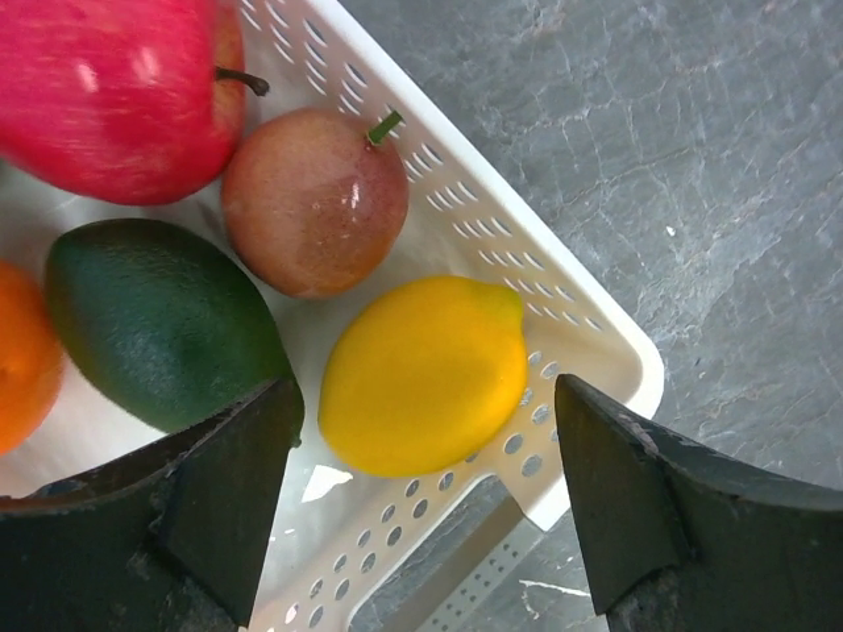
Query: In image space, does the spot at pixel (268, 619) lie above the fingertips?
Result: No.
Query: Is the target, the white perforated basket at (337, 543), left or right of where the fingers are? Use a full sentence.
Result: From the hand's current position, the white perforated basket at (337, 543) is to the left.
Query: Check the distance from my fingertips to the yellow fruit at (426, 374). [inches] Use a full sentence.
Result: The gap from the gripper tips to the yellow fruit at (426, 374) is around 0.6 inches.
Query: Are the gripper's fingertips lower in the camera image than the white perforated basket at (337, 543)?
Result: No.
